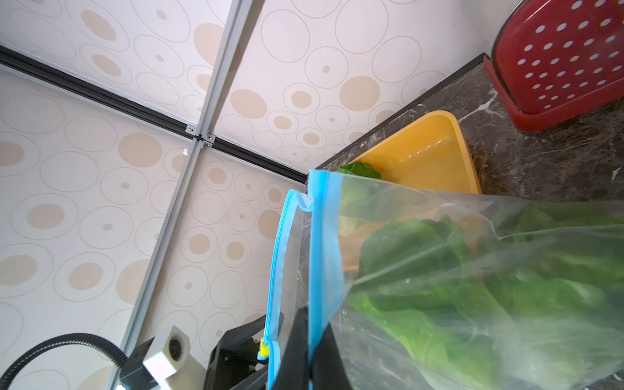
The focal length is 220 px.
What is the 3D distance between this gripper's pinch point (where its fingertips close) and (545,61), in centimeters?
34.8

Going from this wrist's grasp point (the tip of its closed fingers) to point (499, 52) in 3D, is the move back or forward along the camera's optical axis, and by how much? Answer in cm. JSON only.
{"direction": "forward", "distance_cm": 14.8}

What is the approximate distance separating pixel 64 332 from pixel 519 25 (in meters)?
0.90

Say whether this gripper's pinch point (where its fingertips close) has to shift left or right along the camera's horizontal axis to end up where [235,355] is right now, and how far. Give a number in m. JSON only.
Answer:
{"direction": "left", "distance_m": 0.093}

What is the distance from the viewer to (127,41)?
0.50m

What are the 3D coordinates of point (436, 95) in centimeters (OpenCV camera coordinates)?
(28.4, -20.7, 49.1)

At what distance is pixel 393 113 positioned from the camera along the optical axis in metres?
0.62

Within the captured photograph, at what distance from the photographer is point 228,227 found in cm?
73.9

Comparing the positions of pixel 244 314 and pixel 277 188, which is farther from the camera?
pixel 277 188

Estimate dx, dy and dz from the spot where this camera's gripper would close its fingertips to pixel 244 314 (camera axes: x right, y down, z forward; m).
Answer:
(-0.210, 0.306, 0.596)

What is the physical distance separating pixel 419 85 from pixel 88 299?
923 mm

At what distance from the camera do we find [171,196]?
0.67 m

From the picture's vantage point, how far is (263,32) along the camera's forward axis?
1.515 feet

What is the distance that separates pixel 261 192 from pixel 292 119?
0.987 ft

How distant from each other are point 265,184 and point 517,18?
0.77 m

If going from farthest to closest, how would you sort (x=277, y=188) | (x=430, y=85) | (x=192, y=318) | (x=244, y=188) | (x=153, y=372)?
1. (x=277, y=188)
2. (x=244, y=188)
3. (x=192, y=318)
4. (x=430, y=85)
5. (x=153, y=372)

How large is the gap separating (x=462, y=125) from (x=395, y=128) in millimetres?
167

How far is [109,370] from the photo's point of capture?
0.50 m

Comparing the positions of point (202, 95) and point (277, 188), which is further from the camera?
point (277, 188)

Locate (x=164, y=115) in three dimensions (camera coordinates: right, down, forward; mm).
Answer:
(-467, -232, 696)

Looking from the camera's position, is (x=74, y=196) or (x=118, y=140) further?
(x=118, y=140)

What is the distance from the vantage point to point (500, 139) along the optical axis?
0.36 meters

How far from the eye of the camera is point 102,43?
19.94 inches

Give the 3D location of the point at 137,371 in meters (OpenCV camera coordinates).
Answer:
(-0.153, 0.147, 0.192)

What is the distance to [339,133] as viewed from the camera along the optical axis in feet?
2.33

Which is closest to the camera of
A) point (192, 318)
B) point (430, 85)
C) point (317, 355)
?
point (317, 355)

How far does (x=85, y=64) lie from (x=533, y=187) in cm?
97.8
